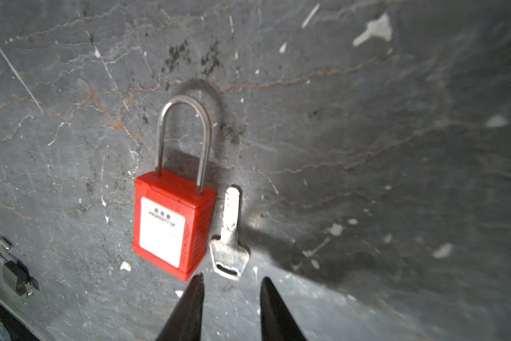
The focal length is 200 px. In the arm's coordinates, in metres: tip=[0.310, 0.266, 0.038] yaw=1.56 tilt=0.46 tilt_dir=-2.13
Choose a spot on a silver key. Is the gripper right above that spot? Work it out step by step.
Silver key: pixel (229, 240)
Spot straight below the gripper: (242, 259)
Gap right in the image: about -0.007 m
Gap up in the image: about 0.010 m
Image right, in the arm's axes = (cos(yaw), sin(yaw)) = (cos(1.56), sin(1.56)) = (0.011, 1.000)
Image up, in the arm's axes = (-sin(yaw), cos(yaw)) = (-1.000, 0.011)
Move = gap right * image right + gap up * image up = -0.007 * (0.011, 1.000) + 0.010 * (-1.000, 0.011) = (-0.010, -0.007) m
New position = tip + move = (0.310, 0.266) + (-0.010, -0.007) = (0.300, 0.259) m
Length of the move = sqrt((-0.010)^2 + (-0.007)^2) = 0.012 m
Lined up (within 0.02 m)? 0.012 < 0.02, so yes
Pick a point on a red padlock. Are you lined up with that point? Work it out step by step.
Red padlock: pixel (171, 228)
Spot straight below the gripper: (242, 259)
Gap right in the image: about -0.031 m
Gap up in the image: about 0.022 m
Image right, in the arm's axes = (cos(yaw), sin(yaw)) = (cos(1.56), sin(1.56)) = (0.011, 1.000)
Image up, in the arm's axes = (-sin(yaw), cos(yaw)) = (-1.000, 0.011)
Move = gap right * image right + gap up * image up = -0.031 * (0.011, 1.000) + 0.022 * (-1.000, 0.011) = (-0.022, -0.031) m
New position = tip + move = (0.310, 0.266) + (-0.022, -0.031) = (0.288, 0.235) m
Length of the move = sqrt((-0.022)^2 + (-0.031)^2) = 0.038 m
Lined up (within 0.02 m)? 0.038 >= 0.02, so no
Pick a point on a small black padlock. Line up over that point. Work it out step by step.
Small black padlock: pixel (17, 271)
Spot straight below the gripper: (242, 259)
Gap right in the image: about -0.275 m
Gap up in the image: about -0.088 m
Image right, in the arm's axes = (cos(yaw), sin(yaw)) = (cos(1.56), sin(1.56)) = (0.011, 1.000)
Image up, in the arm's axes = (-sin(yaw), cos(yaw)) = (-1.000, 0.011)
Move = gap right * image right + gap up * image up = -0.275 * (0.011, 1.000) + (-0.088) * (-1.000, 0.011) = (0.085, -0.276) m
New position = tip + move = (0.310, 0.266) + (0.085, -0.276) = (0.395, -0.010) m
Length of the move = sqrt(0.085^2 + (-0.276)^2) = 0.289 m
Already lined up (within 0.02 m)? 0.289 >= 0.02, so no
